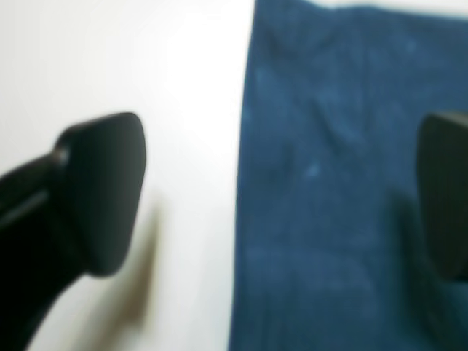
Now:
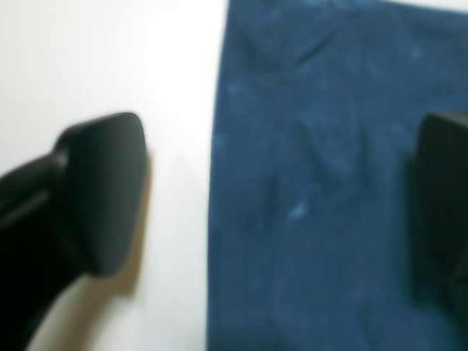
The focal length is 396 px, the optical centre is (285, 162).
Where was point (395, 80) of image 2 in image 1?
[395, 68]
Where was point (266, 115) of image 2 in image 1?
[285, 94]
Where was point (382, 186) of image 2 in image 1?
[383, 152]
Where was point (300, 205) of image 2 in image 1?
[313, 167]
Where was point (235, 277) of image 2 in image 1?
[256, 224]
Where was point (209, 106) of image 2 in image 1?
[238, 86]
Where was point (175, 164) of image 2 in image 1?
[208, 131]
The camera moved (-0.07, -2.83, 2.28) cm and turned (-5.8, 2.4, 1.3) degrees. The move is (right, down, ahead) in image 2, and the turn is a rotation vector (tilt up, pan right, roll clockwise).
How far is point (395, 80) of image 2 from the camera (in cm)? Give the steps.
In image 1: (395, 68)
Lens distortion: small
Corrected for the turn = (395, 68) rotated by (5.8, -2.4, -1.3) degrees = (378, 23)
Shift in y = 23 − 80 = -57 px
Pixels from centre = 23 − 162 = -139 px
Depth = (focal length × move down − pixels from centre × move ahead) ÷ shift = (396 × (-2.83) − (-139) × 2.28) ÷ (-57) = (-1120.68 − (-316.92)) ÷ (-57) = -803.76 ÷ (-57) = 14.1 cm
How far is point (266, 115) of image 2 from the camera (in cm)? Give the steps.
In image 1: (285, 94)
Lens distortion: small
Corrected for the turn = (285, 94) rotated by (5.8, -2.4, -1.3) degrees = (266, 52)
Shift in y = 52 − 115 = -63 px
Pixels from centre = 52 − 162 = -110 px
Depth = (focal length × move down − pixels from centre × move ahead) ÷ shift = (396 × (-2.83) − (-110) × 2.28) ÷ (-63) = (-1120.68 − (-250.8)) ÷ (-63) = -869.88 ÷ (-63) = 13.8 cm
